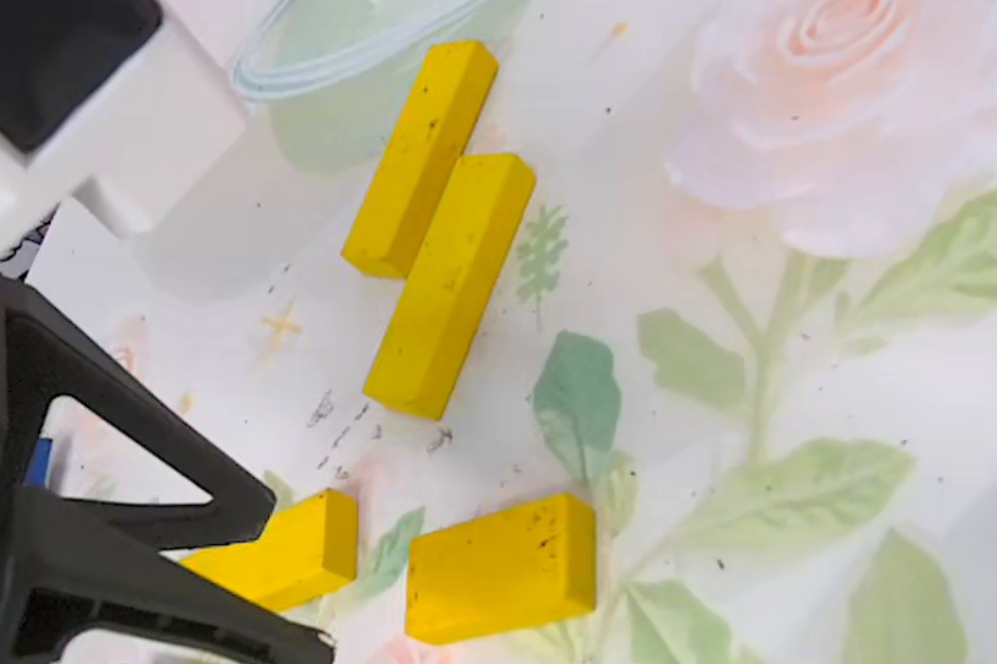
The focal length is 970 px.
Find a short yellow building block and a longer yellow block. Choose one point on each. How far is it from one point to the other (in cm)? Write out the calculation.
Short yellow building block: at (499, 576), depth ≈ 27.8 cm
Longer yellow block: at (460, 256), depth ≈ 33.7 cm
Difference in the image plane ≈ 9.8 cm
Depth difference = 33.7 - 27.8 = 5.9 cm
Straight-line distance = √(difference in the image plane² + depth difference²) = √(9.8² + 5.9²) = 11.4 cm
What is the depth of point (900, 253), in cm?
24.9
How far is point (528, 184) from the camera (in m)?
0.343
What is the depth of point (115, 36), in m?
0.151
